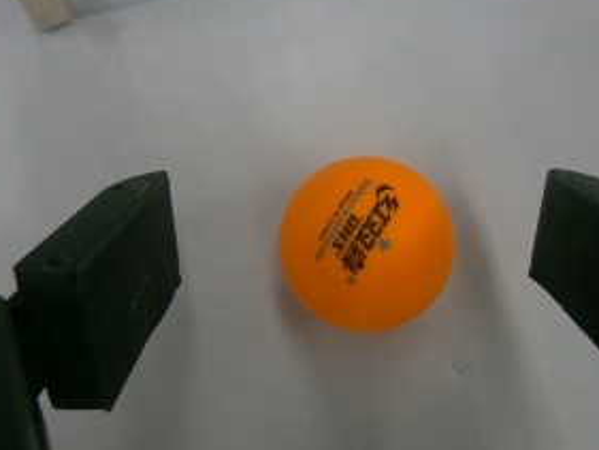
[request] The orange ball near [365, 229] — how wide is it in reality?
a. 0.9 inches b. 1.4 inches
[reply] b.
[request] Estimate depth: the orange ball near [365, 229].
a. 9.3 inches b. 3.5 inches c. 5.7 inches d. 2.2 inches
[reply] b.
